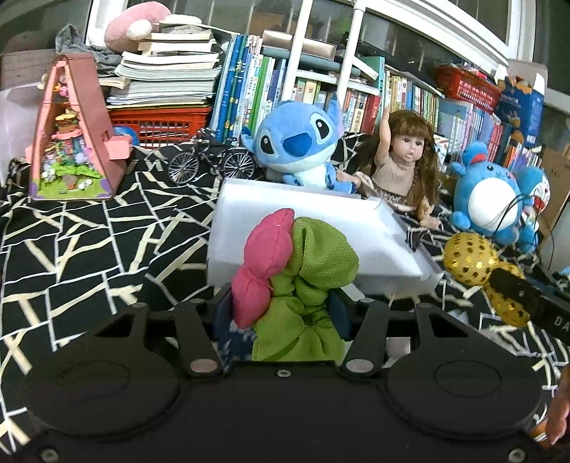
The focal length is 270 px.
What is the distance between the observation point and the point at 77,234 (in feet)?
0.922

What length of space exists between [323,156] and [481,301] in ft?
1.216

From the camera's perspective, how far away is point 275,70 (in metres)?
0.484

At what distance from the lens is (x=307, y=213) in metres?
0.443

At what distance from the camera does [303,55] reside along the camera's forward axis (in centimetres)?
47.0

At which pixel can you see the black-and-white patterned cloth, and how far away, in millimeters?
(89,249), 267 millimeters

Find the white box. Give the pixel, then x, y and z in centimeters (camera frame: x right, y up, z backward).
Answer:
[374, 249], at (14.0, -3.8, -39.0)

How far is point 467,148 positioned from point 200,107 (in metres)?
0.631

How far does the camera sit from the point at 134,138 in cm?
45.7

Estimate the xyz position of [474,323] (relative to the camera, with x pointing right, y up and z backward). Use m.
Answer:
(0.268, -0.139, -0.284)

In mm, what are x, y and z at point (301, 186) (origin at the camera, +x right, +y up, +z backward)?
(33, 69, -471)

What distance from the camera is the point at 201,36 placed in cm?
40.4

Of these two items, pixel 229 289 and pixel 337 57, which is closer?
pixel 229 289

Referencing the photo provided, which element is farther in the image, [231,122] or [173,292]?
[231,122]

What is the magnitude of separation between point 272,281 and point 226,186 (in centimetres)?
34.4

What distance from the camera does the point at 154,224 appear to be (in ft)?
1.118

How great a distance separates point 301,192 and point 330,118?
5.77 inches

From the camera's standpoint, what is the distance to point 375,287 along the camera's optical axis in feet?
0.981

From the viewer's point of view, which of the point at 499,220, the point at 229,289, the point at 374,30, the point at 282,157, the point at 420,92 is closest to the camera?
the point at 229,289
